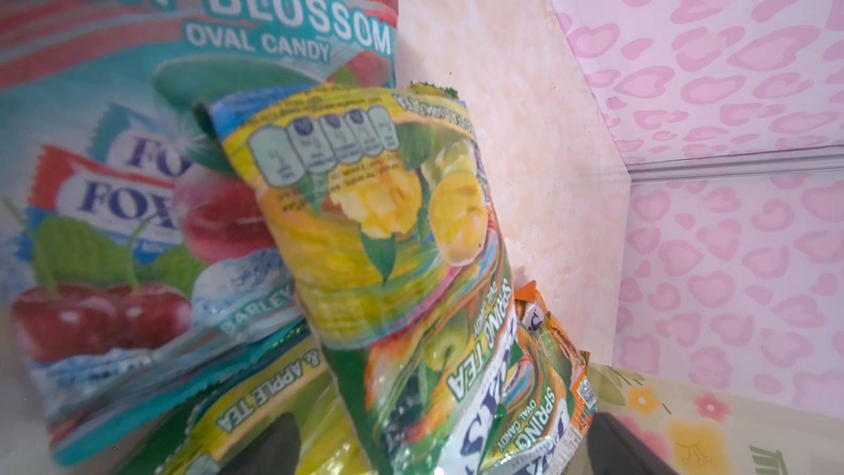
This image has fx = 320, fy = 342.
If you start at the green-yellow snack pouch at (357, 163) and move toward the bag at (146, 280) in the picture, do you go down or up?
Down

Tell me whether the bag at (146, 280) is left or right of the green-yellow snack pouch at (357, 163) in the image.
Left

